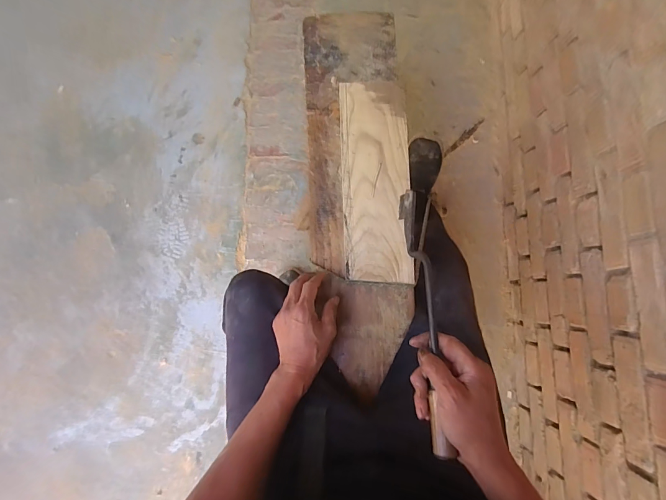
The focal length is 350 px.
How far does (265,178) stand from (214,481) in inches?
37.36

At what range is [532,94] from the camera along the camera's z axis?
3.266ft

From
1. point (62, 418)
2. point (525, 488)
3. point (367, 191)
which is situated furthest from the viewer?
point (62, 418)

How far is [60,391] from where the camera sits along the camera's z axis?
1.096 metres

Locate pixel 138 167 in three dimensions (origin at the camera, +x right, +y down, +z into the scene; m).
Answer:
(-0.675, -0.285, 1.212)

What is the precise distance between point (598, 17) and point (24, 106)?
6.130 ft

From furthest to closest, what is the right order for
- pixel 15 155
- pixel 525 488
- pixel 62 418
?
pixel 15 155
pixel 62 418
pixel 525 488

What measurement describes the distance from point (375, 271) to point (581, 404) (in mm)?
620

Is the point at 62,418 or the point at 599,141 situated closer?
the point at 599,141

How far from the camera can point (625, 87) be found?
684mm

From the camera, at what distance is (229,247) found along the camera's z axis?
45.14 inches

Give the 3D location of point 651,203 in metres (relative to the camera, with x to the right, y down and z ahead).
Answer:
(0.569, -0.083, 0.626)

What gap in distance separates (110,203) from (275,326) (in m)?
0.976

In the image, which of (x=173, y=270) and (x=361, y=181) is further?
(x=173, y=270)

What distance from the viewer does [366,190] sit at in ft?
1.983

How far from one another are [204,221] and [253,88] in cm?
50.7

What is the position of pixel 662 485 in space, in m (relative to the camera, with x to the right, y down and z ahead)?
(0.570, 0.407, 0.605)

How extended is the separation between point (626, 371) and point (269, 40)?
1.451 meters

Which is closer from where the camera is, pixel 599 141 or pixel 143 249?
pixel 599 141

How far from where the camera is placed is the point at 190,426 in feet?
3.443

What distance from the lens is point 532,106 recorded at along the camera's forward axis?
99.5cm

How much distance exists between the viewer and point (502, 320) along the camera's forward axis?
111.3 cm

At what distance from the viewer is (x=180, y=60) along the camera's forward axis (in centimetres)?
129.4
